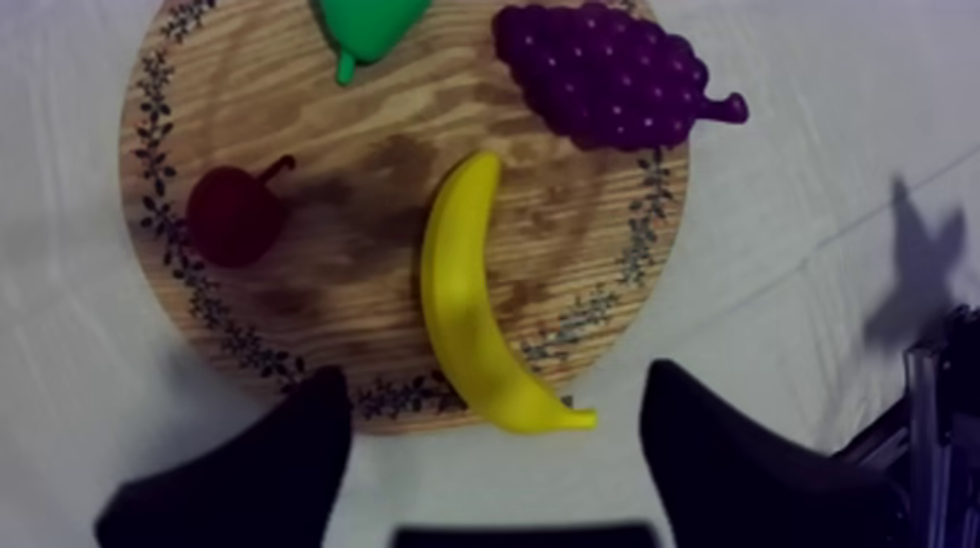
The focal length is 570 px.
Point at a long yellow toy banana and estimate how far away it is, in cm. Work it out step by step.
Position in the image: (465, 299)
Edges: (441, 189), (535, 434)
Apparent size = sqrt((535 - 441)^2 + (434 - 189)^2) = 262 px
Real size ≈ 13.7 cm
Distance from the camera = focal length * real size / apparent size = 570 * 13.7 / 262 = 29.8 cm
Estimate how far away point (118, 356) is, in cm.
28.3
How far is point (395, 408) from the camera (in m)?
0.303
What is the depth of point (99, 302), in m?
0.279
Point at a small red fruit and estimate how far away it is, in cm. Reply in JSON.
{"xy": [232, 216], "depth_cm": 24.8}
